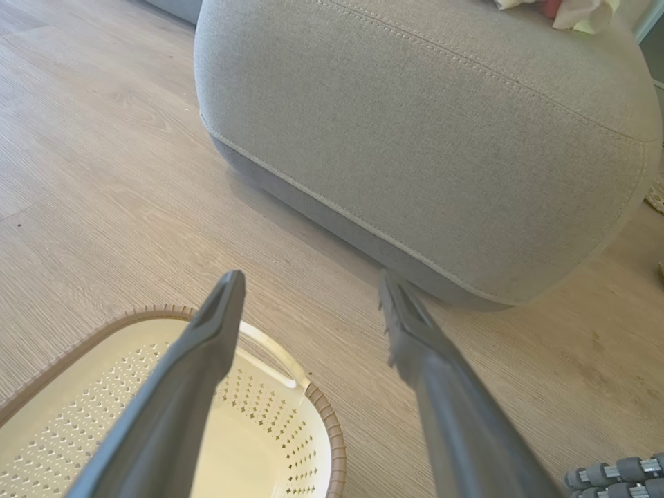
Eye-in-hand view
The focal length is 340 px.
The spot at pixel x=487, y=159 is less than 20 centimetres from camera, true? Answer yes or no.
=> No.
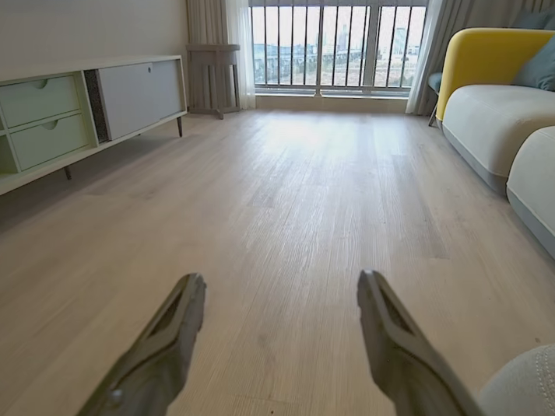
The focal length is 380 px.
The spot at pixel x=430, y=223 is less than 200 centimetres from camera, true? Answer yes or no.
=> Yes.
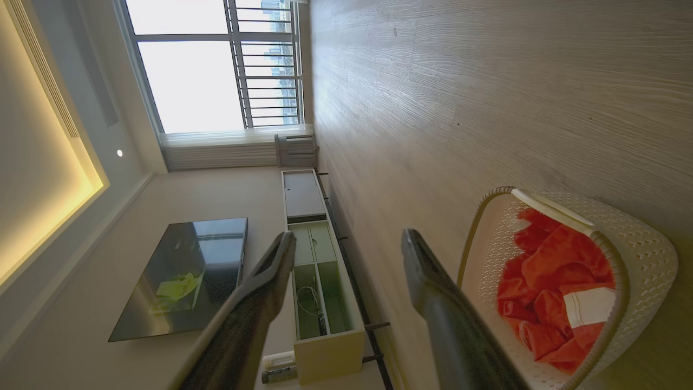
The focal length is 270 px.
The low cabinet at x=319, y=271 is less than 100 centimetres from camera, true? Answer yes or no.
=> No.
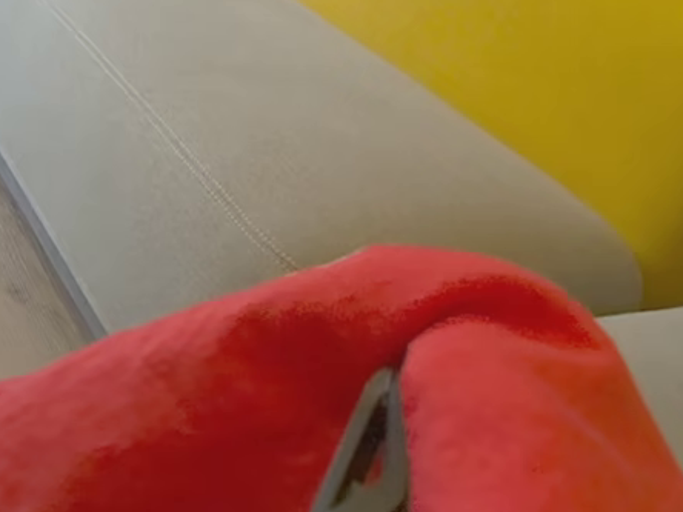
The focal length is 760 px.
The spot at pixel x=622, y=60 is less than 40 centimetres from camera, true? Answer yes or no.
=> No.
